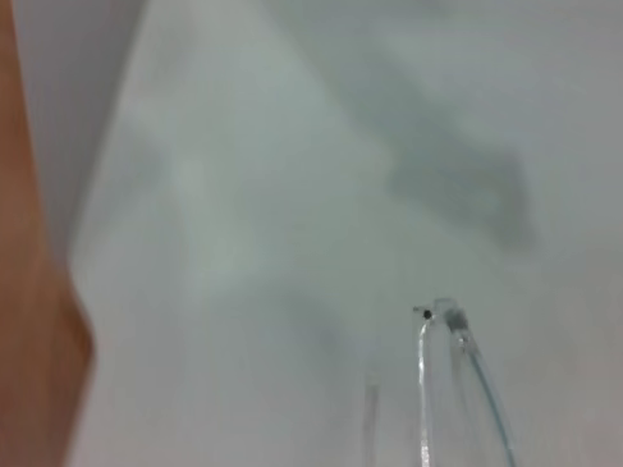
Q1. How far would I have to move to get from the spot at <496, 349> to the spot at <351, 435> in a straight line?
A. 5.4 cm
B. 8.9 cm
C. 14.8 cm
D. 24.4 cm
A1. B

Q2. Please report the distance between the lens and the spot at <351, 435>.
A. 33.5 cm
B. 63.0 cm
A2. A

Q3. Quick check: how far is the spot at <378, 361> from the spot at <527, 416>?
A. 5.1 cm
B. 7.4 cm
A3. B

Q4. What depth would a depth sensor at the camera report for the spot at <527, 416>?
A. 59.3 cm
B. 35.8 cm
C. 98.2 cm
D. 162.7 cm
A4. B

